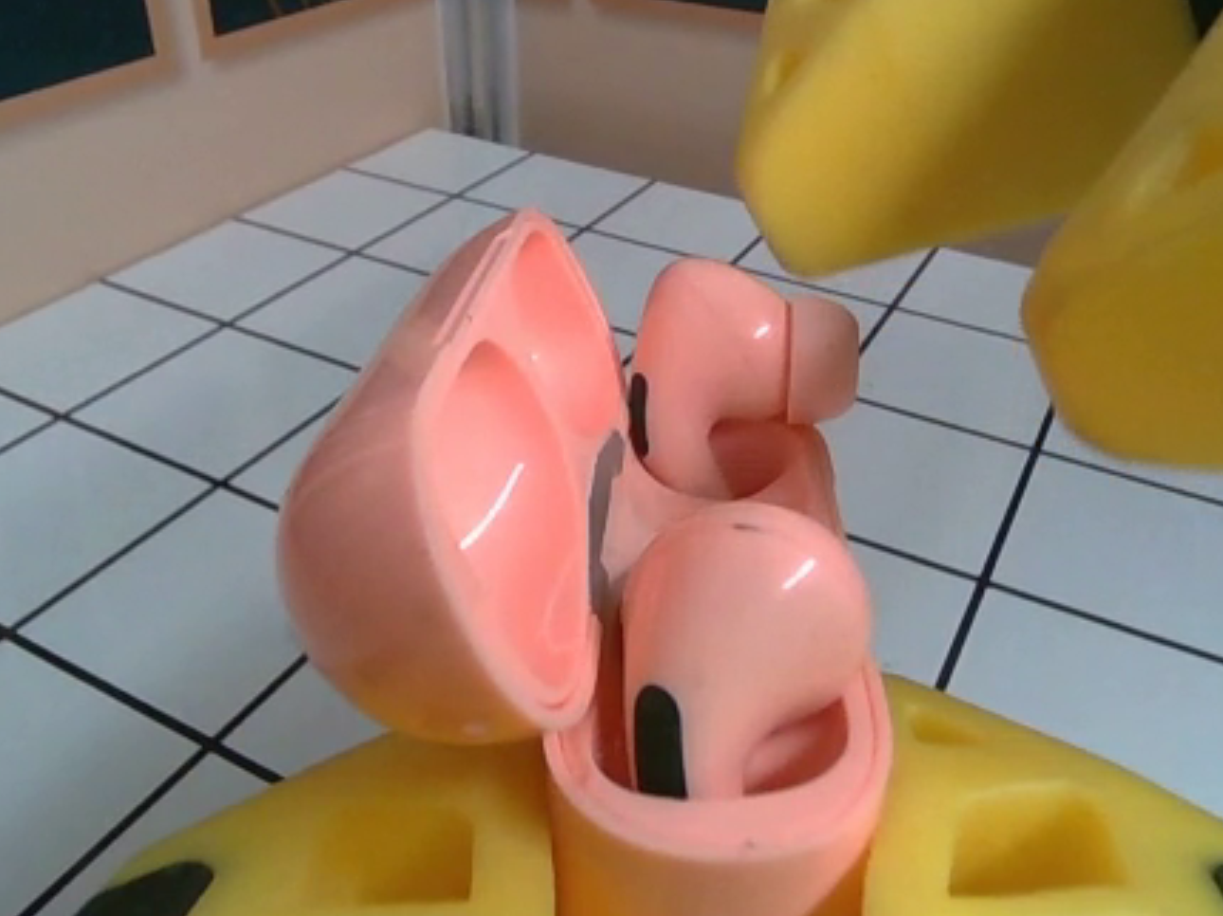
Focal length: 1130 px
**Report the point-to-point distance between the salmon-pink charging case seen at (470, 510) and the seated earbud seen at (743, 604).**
Around 0.017 m.

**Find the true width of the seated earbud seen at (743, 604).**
Around 0.015 m.

